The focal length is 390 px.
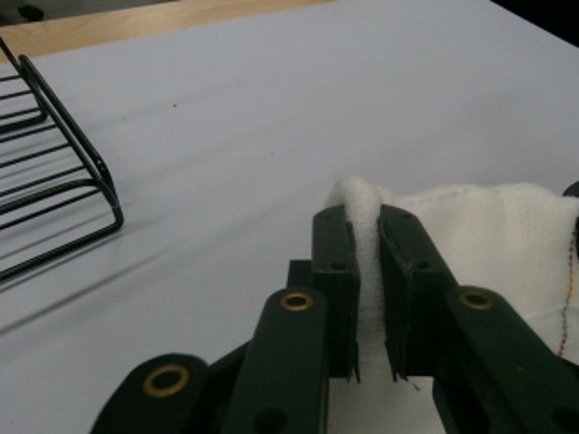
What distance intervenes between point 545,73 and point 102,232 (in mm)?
449

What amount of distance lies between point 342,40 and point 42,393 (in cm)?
36.6

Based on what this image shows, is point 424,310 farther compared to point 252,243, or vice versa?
point 252,243

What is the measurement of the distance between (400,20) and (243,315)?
39.6 centimetres

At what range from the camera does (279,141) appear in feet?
0.901

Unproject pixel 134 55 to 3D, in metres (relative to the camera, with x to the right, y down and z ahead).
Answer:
(-0.123, -0.130, 0.322)

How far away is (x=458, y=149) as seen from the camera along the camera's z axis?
0.294 metres

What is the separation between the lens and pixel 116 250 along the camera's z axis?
206 mm

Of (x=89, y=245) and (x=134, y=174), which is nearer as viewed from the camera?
(x=89, y=245)

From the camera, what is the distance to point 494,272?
10.8 centimetres

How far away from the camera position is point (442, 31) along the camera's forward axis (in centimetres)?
43.3

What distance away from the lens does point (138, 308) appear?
18.7cm

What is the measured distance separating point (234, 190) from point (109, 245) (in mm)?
74

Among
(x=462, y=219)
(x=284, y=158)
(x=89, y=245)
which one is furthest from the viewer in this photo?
(x=284, y=158)

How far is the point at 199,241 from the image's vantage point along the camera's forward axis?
0.214 m

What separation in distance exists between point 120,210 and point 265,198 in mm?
80

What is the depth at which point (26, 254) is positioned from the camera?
0.199 meters

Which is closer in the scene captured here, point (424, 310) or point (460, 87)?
point (424, 310)

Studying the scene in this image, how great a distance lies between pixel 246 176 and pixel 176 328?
10.5cm

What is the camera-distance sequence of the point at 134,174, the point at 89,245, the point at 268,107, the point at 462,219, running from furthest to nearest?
the point at 268,107
the point at 134,174
the point at 89,245
the point at 462,219

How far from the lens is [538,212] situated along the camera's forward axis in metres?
0.111

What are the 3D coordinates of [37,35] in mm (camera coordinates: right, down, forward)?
(-217, -157, 352)

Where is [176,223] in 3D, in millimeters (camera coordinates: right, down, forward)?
(-62, 3, 220)
